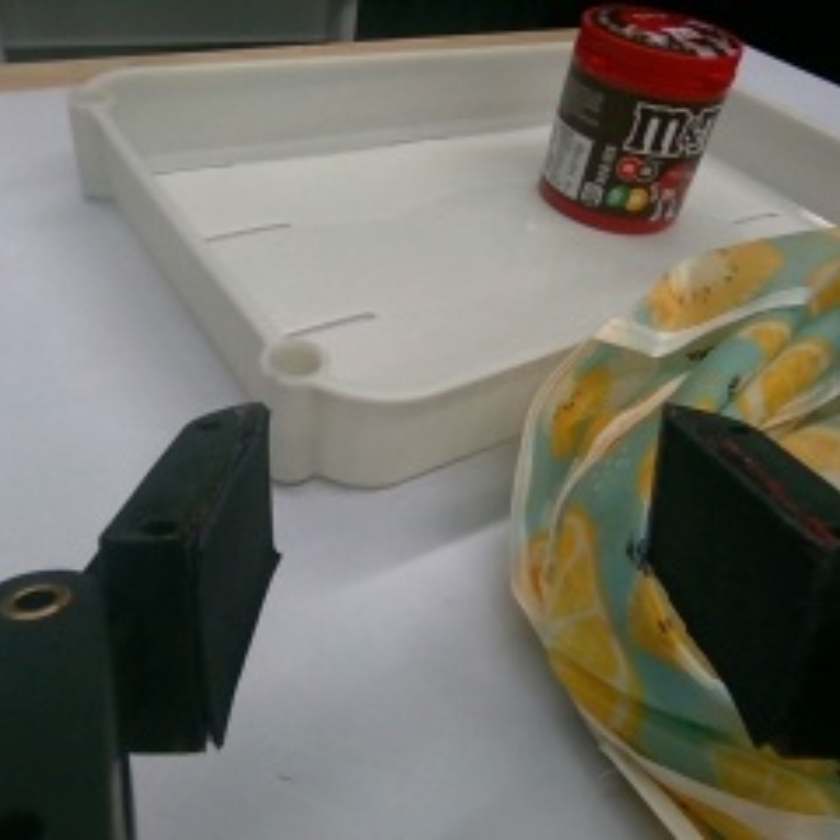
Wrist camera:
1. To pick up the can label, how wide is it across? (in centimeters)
Something like 5.9 centimeters.
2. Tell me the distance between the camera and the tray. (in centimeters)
Its depth is about 32.7 centimeters.
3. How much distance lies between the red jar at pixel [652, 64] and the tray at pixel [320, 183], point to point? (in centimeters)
My estimate is 13.9 centimeters.
